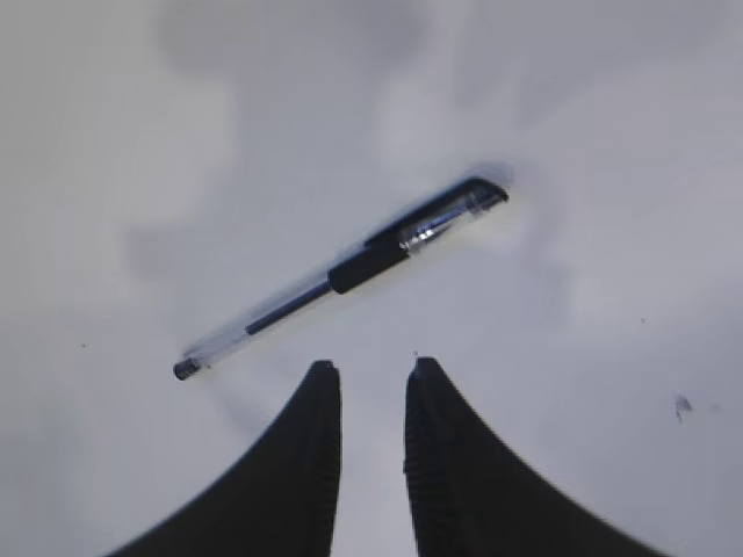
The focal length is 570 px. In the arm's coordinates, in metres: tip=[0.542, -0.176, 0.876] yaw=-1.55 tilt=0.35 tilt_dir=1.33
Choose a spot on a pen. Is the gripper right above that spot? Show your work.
Pen: at (476, 196)
Spot straight below the gripper: (445, 252)
Error right in the image: about 0.009 m
Error up in the image: about 0.022 m
Image right, in the arm's axes = (cos(yaw), sin(yaw)) = (cos(-1.55), sin(-1.55)) = (0.021, -1.000)
Image up, in the arm's axes = (-sin(yaw), cos(yaw)) = (1.000, 0.021)
Move = error right * image right + error up * image up = 0.009 * (0.021, -1.000) + 0.022 * (1.000, 0.021) = (0.022, -0.009) m
New position = tip + move = (0.542, -0.176) + (0.022, -0.009) = (0.564, -0.185) m
Distance to move = sqrt(0.022^2 + (-0.009)^2) = 0.024 m
Lined up (within 0.02 m)? 0.024 >= 0.02, so no
